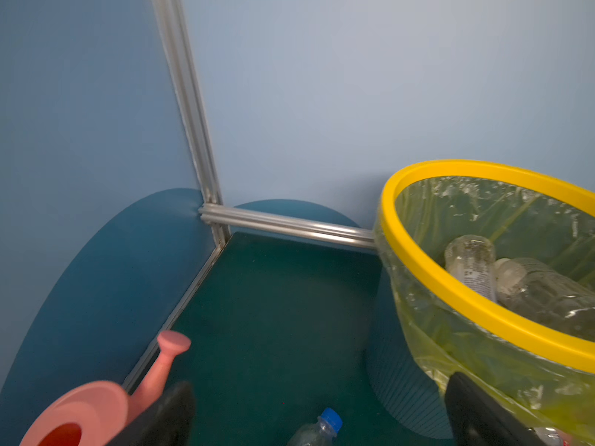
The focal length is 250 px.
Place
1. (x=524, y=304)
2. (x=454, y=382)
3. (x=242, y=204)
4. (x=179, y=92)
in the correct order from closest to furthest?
(x=454, y=382) → (x=524, y=304) → (x=179, y=92) → (x=242, y=204)

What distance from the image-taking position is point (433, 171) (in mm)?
321

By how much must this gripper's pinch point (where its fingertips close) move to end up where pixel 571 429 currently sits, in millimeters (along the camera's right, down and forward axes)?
(205, 87, 75)

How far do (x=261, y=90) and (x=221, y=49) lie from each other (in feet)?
0.267

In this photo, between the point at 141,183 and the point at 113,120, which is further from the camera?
the point at 141,183

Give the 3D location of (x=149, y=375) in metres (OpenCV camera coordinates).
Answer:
(-0.188, 0.182, 0.323)

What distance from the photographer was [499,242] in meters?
0.332

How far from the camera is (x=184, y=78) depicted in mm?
482

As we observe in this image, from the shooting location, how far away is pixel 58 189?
0.335 metres

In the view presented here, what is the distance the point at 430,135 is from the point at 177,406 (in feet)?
1.631

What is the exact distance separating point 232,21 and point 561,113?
0.531 m

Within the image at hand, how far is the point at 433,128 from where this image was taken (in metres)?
0.436

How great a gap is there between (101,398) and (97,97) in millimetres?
352

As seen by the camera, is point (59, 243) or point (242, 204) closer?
point (59, 243)

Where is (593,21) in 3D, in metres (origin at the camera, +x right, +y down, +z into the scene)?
(0.386, -0.245, 0.324)

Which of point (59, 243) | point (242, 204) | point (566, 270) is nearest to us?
point (566, 270)

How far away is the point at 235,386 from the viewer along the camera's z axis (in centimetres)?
39.4

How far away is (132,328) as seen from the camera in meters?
0.447

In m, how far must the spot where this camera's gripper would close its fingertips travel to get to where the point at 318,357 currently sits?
0.378

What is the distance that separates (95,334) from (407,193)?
48.1cm

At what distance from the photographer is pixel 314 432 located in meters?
0.308

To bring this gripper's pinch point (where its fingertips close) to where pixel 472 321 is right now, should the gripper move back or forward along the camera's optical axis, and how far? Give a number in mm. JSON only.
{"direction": "forward", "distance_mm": 72}

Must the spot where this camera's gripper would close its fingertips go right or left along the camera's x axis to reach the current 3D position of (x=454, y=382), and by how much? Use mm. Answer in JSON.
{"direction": "right", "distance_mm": 49}

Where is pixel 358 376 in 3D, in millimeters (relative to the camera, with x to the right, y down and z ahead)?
(104, 243, 401)

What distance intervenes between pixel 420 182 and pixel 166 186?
0.447 metres

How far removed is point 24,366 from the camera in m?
0.306
